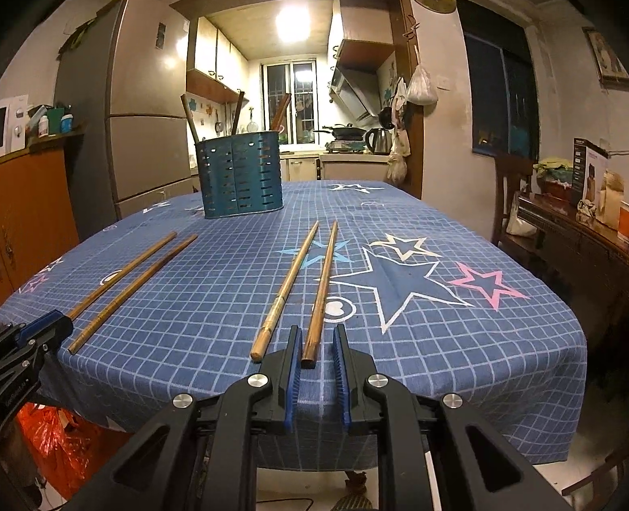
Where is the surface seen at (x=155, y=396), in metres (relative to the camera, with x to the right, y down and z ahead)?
(-0.085, 0.073, 0.096)

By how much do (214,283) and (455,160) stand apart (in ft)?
5.035

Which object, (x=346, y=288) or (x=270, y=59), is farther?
(x=270, y=59)

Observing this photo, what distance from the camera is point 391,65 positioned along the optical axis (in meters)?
1.421

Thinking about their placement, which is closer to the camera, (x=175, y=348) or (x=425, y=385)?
(x=425, y=385)

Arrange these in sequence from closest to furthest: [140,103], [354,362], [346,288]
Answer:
[354,362], [346,288], [140,103]

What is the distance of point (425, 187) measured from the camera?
4.344 feet

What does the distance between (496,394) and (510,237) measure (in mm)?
1612

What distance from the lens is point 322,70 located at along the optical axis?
2.812 m

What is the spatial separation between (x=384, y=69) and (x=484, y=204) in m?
1.342

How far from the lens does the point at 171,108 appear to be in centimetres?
93.4

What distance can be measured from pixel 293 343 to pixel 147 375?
86mm

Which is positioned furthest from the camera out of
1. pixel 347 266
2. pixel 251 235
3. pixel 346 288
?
pixel 251 235

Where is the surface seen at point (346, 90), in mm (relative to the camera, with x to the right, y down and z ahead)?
(329, -1703, 2138)

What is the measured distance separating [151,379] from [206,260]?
0.520 feet

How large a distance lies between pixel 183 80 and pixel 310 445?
1550 millimetres

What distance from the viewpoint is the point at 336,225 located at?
313 millimetres

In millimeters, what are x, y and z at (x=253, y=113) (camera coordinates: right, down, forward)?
(-852, -2023, 3026)

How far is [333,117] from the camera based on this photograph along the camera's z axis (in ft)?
9.989

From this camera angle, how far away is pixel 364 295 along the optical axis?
17.1cm

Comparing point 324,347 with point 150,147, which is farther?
point 150,147

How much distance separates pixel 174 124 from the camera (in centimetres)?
99.4

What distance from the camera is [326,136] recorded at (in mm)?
3221
